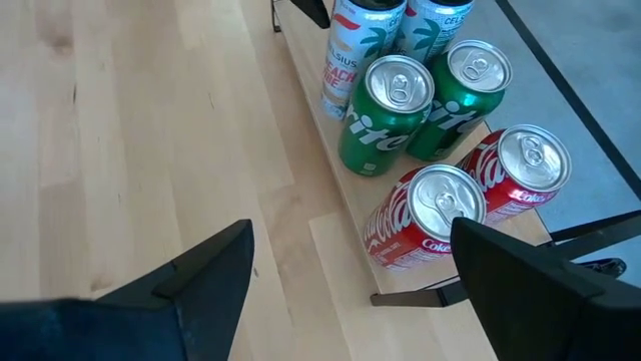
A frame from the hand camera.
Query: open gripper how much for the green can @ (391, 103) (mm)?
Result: 56
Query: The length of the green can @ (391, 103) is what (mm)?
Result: 121
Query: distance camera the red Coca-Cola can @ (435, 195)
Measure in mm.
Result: 221
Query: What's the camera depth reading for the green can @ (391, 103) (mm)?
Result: 247
